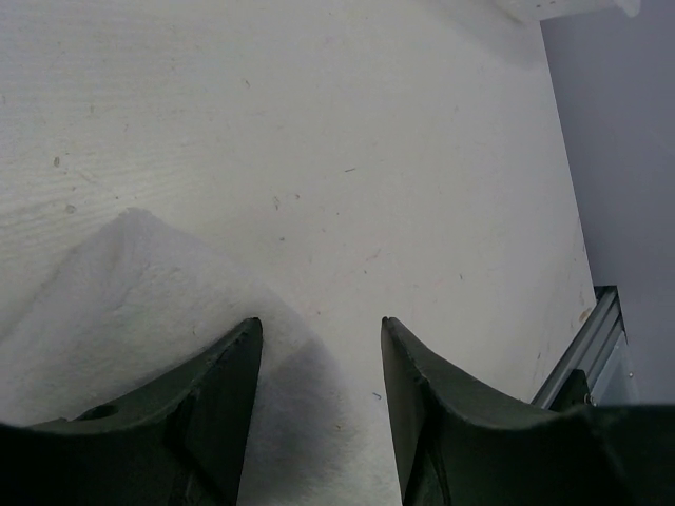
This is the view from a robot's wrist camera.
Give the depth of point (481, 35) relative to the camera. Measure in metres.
0.397 metres
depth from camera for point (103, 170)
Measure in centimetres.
17.0 centimetres
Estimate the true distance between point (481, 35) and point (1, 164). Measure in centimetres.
40.3 centimetres
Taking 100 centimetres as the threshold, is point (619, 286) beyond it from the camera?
no
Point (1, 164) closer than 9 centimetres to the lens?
no
